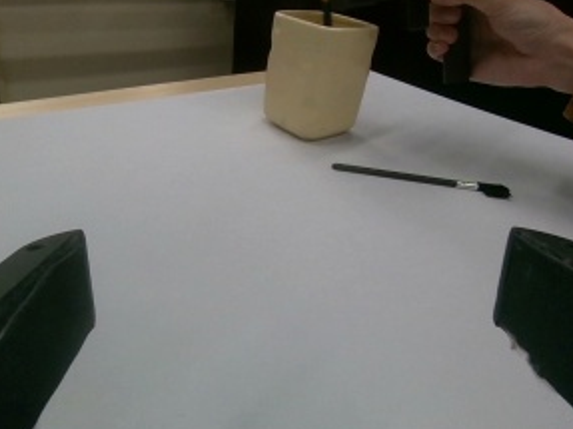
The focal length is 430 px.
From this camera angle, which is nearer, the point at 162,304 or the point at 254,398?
the point at 254,398

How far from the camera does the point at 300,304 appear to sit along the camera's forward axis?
9.69 inches

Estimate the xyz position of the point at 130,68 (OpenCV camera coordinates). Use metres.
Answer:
(-0.575, -0.537, 1.546)

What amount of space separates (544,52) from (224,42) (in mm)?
1610

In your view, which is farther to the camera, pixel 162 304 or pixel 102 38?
pixel 102 38

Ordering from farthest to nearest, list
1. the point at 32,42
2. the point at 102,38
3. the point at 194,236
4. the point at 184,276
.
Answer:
the point at 102,38
the point at 32,42
the point at 194,236
the point at 184,276

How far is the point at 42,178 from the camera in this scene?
309mm

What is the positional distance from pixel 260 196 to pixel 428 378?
0.582ft

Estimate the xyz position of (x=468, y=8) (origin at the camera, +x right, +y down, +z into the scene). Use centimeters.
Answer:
(16.1, -18.4, 40.0)

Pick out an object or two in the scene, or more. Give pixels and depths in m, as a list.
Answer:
- cup [316, 72]: 0.401 m

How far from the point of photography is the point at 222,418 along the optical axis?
18.0cm

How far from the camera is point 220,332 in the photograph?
219 mm

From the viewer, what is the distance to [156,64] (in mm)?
1612

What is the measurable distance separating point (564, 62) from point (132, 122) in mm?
382

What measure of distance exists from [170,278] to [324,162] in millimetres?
210

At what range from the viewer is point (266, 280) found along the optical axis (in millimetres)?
258

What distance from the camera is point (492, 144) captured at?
51.6 cm

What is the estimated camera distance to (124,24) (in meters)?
1.45
